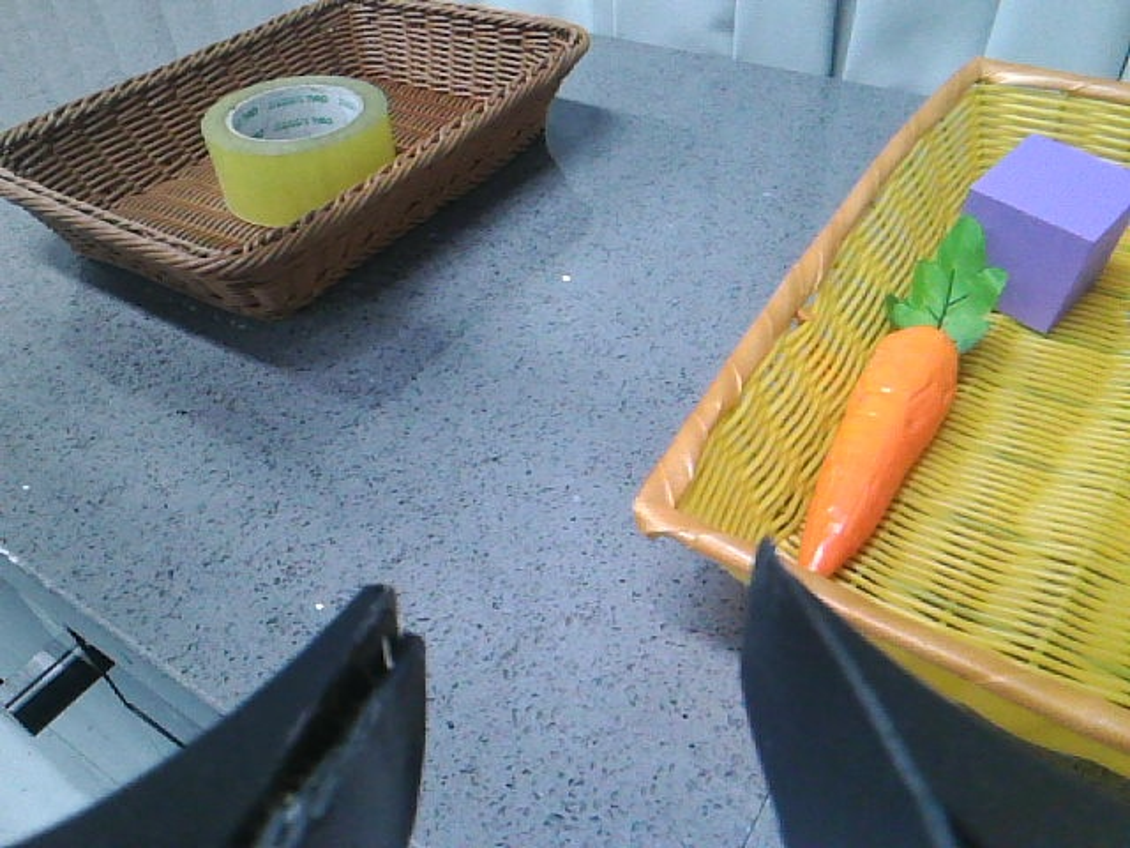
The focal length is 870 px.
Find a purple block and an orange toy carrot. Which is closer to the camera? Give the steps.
Purple block: pixel (1046, 228), depth ~ 39.5 cm
Orange toy carrot: pixel (878, 444), depth ~ 34.3 cm
Compare the depths: 34.3 < 39.5
Answer: orange toy carrot
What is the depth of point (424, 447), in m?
0.405
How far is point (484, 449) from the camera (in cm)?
40.3
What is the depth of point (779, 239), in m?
0.526
